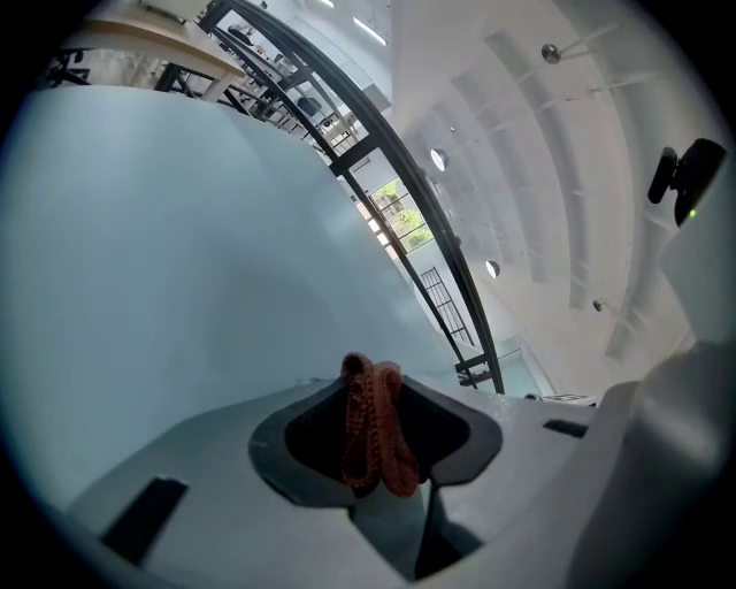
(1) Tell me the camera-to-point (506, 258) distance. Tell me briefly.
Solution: Looking through the camera, point (506, 258) is about 4.82 m away.
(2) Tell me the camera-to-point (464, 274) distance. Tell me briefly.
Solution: Looking through the camera, point (464, 274) is about 0.76 m away.
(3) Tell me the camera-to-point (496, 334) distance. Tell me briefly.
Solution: Looking through the camera, point (496, 334) is about 4.20 m away.
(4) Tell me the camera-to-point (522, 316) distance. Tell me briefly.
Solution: Looking through the camera, point (522, 316) is about 3.76 m away.
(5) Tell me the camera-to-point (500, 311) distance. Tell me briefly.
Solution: Looking through the camera, point (500, 311) is about 4.45 m away.
